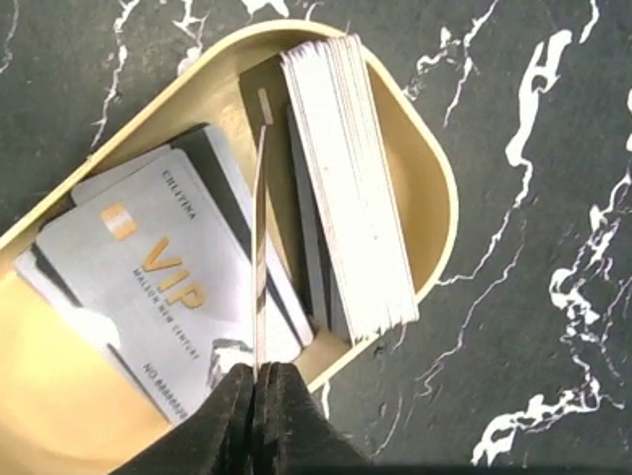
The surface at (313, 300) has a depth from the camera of 22 centimetres.
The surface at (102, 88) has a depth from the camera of 22 centimetres.
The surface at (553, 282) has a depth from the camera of 27 centimetres.
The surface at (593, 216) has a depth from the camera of 27 centimetres.
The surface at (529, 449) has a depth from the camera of 28 centimetres.
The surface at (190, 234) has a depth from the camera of 22 centimetres.
